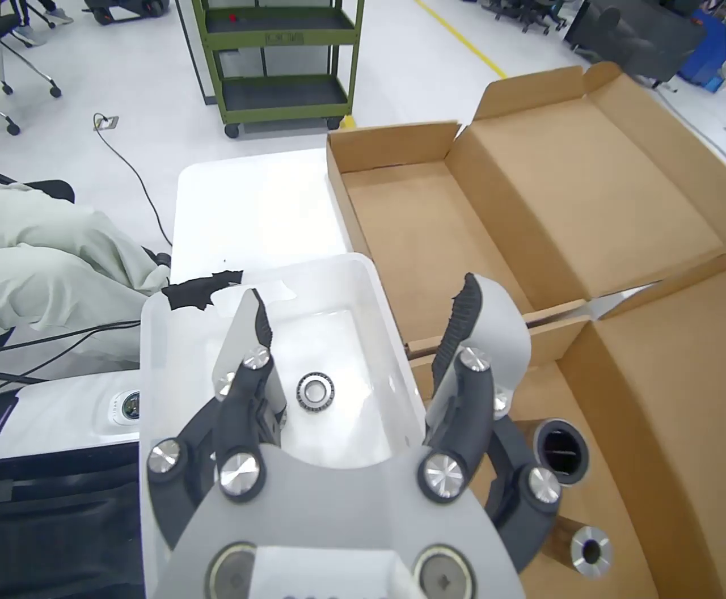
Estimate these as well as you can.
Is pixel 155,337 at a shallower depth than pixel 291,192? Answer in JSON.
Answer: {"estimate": true}
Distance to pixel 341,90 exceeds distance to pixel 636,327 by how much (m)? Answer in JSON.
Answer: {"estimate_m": 1.134}
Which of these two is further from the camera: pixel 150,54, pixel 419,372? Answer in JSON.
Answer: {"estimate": "pixel 150,54"}
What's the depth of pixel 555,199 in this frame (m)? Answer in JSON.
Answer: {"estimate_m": 0.325}
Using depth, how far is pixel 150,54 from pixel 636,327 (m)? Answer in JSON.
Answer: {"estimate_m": 2.711}
